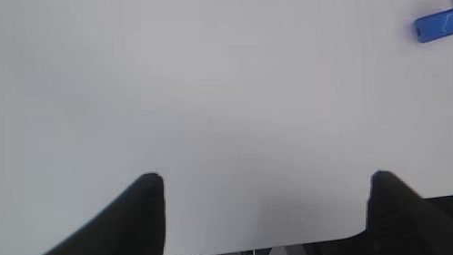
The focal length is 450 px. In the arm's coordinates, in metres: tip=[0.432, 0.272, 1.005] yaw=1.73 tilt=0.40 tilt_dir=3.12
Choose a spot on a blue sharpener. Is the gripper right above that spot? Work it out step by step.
Blue sharpener: at (432, 27)
Going straight down, the gripper lands at: (239, 132)
Error right in the image: about 0.146 m
Error up in the image: about 0.084 m
Image right, in the arm's axes = (cos(yaw), sin(yaw)) = (cos(1.73), sin(1.73)) = (-0.159, 0.987)
Image up, in the arm's axes = (-sin(yaw), cos(yaw)) = (-0.987, -0.159)
Move = error right * image right + error up * image up = 0.146 * (-0.159, 0.987) + 0.084 * (-0.987, -0.159) = (-0.106, 0.131) m
Goal = tip + move = (0.432, 0.272) + (-0.106, 0.131) = (0.326, 0.403) m
Length of the move = sqrt((-0.106)^2 + 0.131^2) = 0.169 m
Lined up (within 0.02 m)? 0.169 >= 0.02, so no
